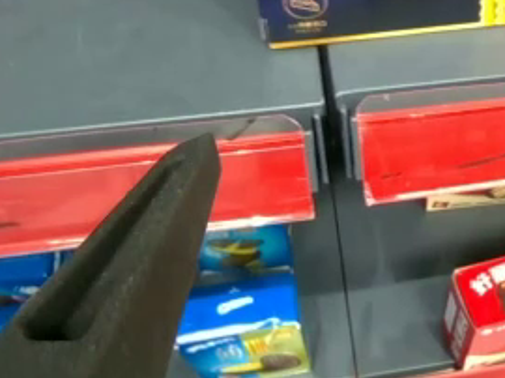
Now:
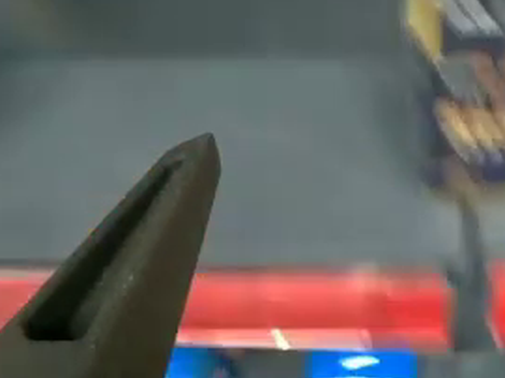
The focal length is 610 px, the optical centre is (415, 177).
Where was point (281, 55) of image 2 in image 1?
out of view
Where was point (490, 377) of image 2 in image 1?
[383, 305]
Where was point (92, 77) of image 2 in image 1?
out of view
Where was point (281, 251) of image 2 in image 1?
[85, 121]
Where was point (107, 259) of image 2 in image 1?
on the gripper
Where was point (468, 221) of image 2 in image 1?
[318, 66]
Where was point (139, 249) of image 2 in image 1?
on the gripper
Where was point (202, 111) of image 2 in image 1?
out of view
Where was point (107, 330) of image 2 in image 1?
on the gripper
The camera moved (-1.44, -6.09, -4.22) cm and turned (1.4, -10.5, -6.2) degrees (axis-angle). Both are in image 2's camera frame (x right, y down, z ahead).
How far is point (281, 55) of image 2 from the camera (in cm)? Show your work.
Match in image 1: out of view, so can't triangulate
Depth ≈ 35.8 cm
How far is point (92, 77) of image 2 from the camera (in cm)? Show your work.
Match in image 1: out of view, so can't triangulate
Depth ≈ 35.7 cm
